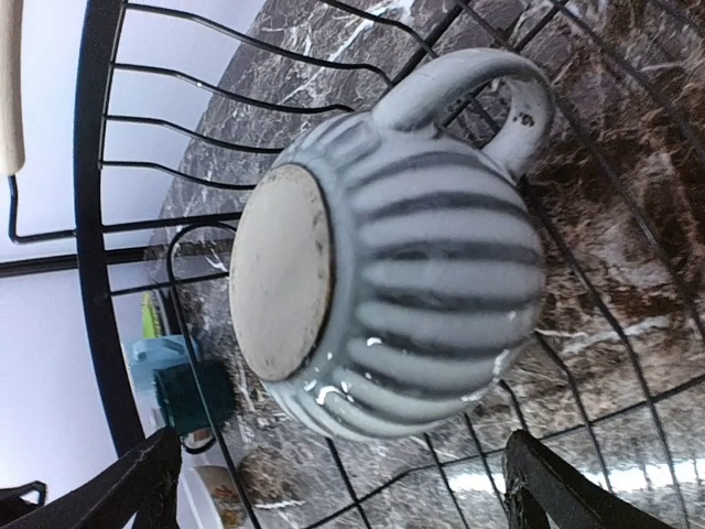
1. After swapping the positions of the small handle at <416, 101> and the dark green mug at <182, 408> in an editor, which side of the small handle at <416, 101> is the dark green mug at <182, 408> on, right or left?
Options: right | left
right
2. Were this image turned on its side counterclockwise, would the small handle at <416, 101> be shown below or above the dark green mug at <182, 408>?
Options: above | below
above
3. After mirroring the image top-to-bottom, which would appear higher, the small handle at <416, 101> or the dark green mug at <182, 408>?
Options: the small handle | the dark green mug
the dark green mug
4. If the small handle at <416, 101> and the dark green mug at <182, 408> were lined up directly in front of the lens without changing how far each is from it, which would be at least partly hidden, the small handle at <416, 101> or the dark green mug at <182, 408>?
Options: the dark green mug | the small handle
the dark green mug
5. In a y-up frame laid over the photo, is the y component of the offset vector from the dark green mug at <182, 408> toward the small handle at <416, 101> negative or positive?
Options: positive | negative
positive
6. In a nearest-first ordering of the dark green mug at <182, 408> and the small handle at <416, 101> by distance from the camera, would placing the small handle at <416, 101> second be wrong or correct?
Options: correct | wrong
wrong
